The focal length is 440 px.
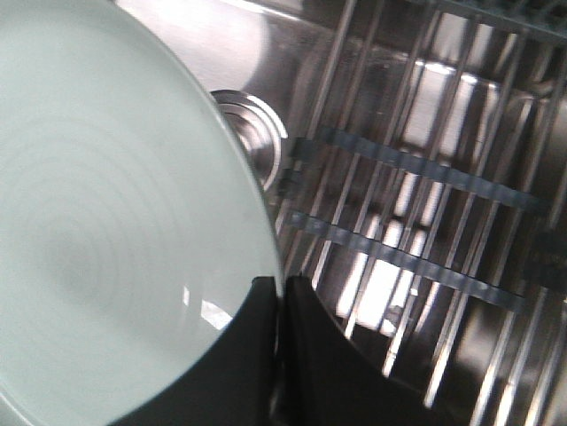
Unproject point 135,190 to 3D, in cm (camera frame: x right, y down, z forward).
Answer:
(-5.0, -0.3, 14.3)

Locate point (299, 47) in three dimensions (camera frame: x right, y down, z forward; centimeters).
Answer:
(1.0, -15.9, 46.0)

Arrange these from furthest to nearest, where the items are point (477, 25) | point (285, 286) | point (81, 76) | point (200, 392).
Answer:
point (477, 25) → point (81, 76) → point (285, 286) → point (200, 392)

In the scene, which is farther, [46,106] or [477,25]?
[477,25]

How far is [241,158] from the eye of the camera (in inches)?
4.91

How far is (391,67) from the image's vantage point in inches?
16.24

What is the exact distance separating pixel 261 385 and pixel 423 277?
31.5cm

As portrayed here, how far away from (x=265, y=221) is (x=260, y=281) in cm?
2.3

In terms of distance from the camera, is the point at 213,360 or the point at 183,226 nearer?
the point at 213,360

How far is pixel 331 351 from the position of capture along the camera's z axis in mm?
81

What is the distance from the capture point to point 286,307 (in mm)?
104

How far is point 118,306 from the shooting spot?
0.512 ft

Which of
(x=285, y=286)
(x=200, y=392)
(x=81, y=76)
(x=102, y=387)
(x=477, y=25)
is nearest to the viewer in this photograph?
(x=200, y=392)

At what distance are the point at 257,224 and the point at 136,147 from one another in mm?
46

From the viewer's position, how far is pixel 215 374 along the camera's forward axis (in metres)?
0.073

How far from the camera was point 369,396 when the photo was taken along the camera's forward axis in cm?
6.7

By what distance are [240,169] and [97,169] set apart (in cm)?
5.2

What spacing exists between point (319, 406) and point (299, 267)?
316mm

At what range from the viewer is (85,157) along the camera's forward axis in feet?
0.479

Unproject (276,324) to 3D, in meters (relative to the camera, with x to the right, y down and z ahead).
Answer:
(-0.003, 0.028, 0.100)

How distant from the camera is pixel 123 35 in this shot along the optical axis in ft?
0.409

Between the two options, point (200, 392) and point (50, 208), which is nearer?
point (200, 392)

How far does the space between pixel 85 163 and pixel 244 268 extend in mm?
64
